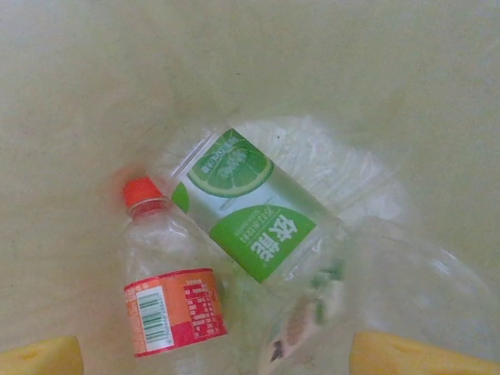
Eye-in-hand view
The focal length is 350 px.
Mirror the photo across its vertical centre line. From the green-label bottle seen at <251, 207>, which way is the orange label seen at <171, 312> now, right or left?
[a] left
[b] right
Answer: b
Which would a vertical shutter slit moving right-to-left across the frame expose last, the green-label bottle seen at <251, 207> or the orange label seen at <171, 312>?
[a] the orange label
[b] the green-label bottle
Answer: a
